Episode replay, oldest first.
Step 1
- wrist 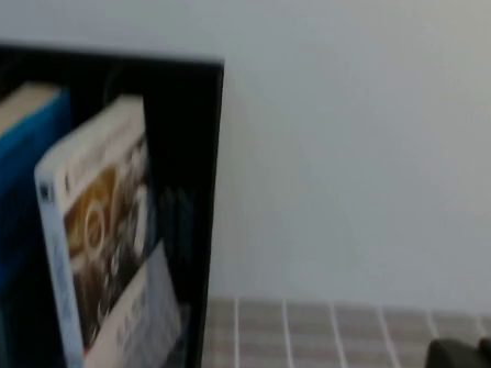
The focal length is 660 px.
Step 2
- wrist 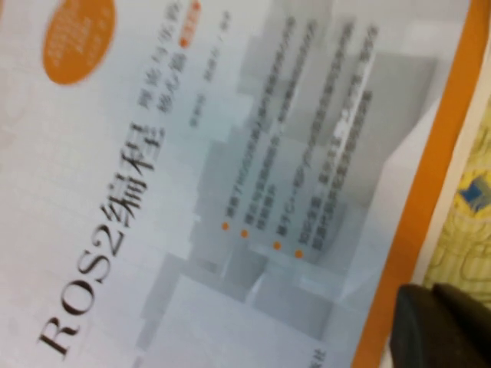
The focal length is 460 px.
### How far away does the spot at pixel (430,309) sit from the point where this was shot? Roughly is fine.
about 0.10 meters

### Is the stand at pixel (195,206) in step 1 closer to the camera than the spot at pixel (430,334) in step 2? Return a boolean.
false

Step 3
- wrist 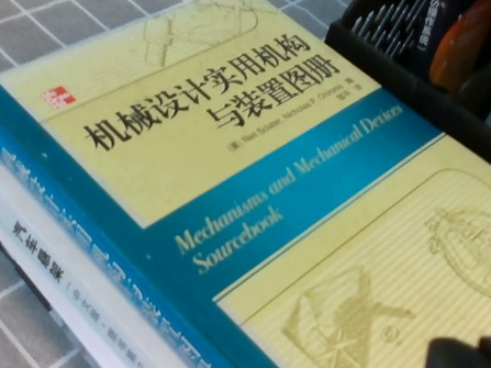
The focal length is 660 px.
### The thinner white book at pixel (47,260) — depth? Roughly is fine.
about 0.29 meters

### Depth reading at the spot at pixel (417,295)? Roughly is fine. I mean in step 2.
about 0.11 meters

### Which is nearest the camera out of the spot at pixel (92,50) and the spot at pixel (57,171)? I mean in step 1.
the spot at pixel (57,171)

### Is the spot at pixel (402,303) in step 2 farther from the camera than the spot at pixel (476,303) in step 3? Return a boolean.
false

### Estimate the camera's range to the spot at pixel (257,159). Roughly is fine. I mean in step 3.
about 0.32 meters

